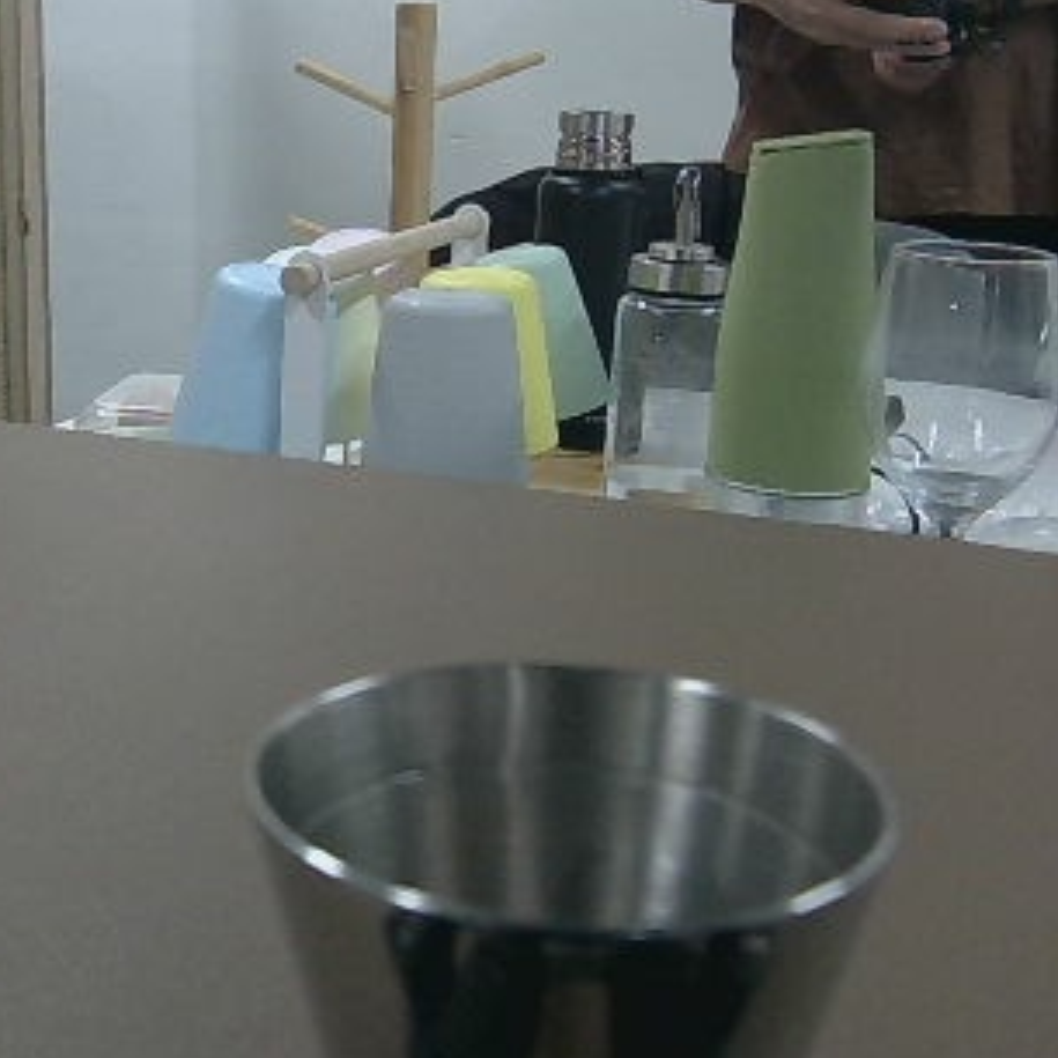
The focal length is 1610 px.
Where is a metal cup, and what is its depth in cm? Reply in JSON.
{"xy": [570, 889], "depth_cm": 14.0}
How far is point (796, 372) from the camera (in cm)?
66.5
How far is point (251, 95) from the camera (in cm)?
261.5
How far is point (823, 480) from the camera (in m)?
0.67
